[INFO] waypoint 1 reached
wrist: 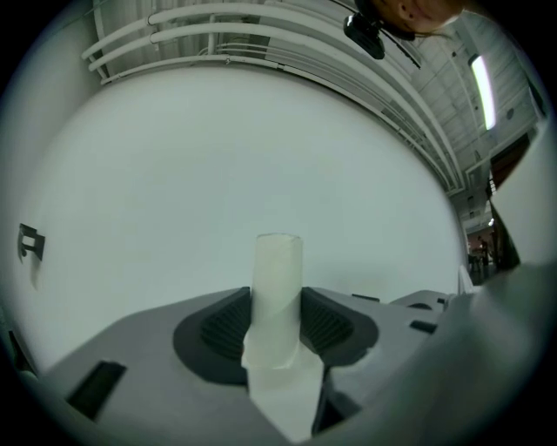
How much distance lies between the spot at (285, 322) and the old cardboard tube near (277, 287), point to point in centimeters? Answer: Approx. 3.4cm
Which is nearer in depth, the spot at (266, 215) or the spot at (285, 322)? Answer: The spot at (285, 322)
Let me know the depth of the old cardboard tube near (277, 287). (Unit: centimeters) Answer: Approx. 10.1cm
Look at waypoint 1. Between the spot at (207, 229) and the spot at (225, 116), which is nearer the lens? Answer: The spot at (207, 229)
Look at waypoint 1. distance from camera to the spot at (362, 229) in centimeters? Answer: Approx. 38.3cm
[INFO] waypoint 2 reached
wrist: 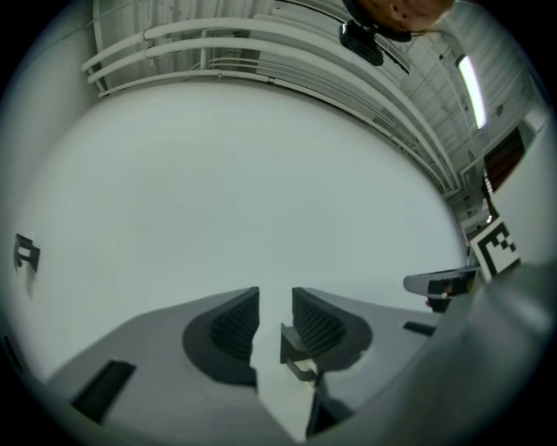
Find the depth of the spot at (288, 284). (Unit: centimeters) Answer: Approx. 27.2cm
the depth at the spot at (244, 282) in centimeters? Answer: Approx. 25.0cm
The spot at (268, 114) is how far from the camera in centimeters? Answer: Approx. 56.2cm
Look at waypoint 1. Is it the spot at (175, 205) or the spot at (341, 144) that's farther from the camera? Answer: The spot at (341, 144)
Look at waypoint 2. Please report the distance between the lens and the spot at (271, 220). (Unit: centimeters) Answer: Approx. 32.2cm
